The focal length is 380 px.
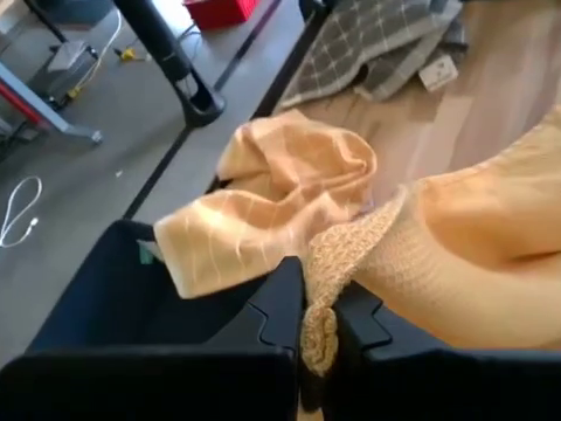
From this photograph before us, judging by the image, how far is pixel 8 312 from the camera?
1.783m

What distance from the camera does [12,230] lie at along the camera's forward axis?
215.2 cm

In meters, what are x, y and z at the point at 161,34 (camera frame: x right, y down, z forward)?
(-0.537, -0.795, 1.680)

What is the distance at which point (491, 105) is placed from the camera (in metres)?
0.525

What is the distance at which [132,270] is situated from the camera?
47.4cm

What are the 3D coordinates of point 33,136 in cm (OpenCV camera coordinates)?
(-185.5, -55.7, 272.5)

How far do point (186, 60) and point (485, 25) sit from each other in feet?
5.029

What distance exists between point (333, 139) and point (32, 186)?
250.7 centimetres

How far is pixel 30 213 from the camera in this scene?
85.85 inches

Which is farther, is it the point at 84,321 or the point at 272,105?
the point at 272,105

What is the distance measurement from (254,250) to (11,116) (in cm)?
349.7

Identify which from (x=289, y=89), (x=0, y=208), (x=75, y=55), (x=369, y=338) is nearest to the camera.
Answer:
(x=369, y=338)

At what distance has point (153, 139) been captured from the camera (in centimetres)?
212.0

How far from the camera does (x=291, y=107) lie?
2.181 feet

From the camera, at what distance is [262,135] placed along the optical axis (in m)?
0.519

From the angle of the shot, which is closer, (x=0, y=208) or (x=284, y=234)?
(x=284, y=234)

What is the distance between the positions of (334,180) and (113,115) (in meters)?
2.376
